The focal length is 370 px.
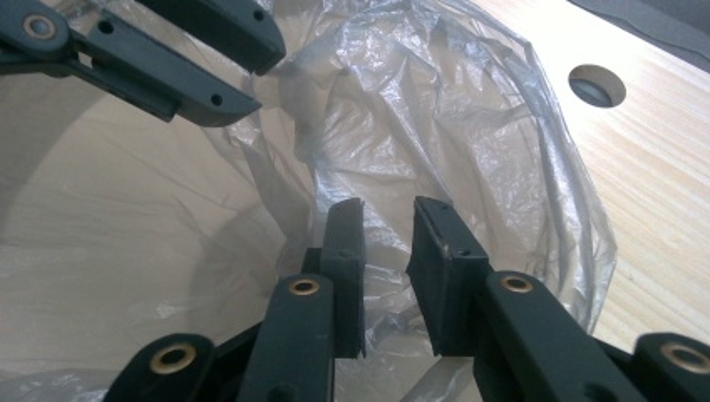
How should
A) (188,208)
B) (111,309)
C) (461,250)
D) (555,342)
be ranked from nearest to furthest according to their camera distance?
(555,342) → (461,250) → (111,309) → (188,208)

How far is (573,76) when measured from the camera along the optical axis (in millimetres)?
331

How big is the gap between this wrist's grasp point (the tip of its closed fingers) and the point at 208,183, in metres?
0.194

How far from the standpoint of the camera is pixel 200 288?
0.238 m

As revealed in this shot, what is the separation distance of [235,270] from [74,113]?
184 mm

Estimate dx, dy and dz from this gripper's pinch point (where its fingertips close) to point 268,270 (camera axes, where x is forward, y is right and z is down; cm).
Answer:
(13.2, -6.6, 4.0)

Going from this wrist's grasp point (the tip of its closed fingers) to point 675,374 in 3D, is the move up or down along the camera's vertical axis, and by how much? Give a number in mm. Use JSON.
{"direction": "down", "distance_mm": 18}

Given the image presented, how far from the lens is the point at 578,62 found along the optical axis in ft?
1.088

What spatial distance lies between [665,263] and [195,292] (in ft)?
1.055

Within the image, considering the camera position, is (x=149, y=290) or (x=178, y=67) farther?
(x=149, y=290)

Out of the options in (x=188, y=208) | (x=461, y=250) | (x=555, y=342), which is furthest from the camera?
(x=188, y=208)

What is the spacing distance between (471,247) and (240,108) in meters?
0.070

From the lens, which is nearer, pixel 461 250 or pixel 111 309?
pixel 461 250

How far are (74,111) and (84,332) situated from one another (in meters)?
0.170

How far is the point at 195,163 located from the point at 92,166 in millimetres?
75

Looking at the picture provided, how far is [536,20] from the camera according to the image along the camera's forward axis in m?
0.354

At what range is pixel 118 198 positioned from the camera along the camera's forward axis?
0.261 m

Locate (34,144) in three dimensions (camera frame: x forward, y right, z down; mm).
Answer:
(271, -240, -42)

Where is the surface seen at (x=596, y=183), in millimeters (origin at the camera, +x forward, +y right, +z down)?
(277, 186, -14)

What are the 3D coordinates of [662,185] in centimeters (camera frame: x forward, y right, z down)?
(27.9, 23.8, -1.2)

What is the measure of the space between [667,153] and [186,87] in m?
0.357

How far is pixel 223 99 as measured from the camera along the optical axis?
9.7cm

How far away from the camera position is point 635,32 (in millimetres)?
1332

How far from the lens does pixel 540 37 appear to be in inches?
13.55

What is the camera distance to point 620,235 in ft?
0.851

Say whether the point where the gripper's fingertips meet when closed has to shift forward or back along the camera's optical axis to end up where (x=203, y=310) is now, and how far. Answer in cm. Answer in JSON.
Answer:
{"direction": "forward", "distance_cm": 12.0}

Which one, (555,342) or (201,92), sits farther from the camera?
(201,92)
